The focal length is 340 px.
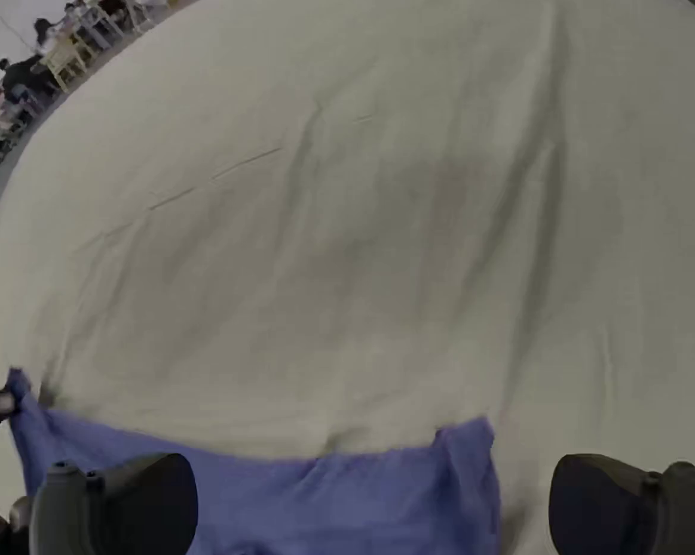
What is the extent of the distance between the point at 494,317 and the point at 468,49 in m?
0.27

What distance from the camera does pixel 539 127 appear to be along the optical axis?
8.69 inches

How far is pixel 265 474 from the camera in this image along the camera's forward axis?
0.19m

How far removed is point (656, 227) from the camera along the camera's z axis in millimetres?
166

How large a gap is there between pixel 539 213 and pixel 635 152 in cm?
11.1

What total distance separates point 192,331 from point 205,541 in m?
0.16

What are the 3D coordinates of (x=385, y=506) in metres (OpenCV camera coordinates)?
(0.020, 0.130, 0.163)

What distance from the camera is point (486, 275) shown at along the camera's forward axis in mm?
195

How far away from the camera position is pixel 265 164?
11.55 inches

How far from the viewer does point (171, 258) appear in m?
0.29

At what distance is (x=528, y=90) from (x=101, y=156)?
0.61 metres

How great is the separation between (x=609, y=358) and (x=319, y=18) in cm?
51.7

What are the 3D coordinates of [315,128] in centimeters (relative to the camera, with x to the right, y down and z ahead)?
(-3.1, -13.6, 29.1)

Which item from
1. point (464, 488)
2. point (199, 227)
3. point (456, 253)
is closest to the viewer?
point (464, 488)

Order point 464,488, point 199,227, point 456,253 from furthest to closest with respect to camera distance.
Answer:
point 199,227, point 456,253, point 464,488

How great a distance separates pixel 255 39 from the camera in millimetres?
426

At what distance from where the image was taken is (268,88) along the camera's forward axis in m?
0.35

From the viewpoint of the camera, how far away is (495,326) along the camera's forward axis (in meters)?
0.18

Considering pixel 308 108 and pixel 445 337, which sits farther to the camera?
pixel 308 108

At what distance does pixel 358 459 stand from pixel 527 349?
4.64 inches

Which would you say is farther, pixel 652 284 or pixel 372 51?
pixel 372 51

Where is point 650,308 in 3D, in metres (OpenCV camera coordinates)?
(0.185, 0.017, 0.152)

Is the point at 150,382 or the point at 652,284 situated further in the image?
the point at 150,382
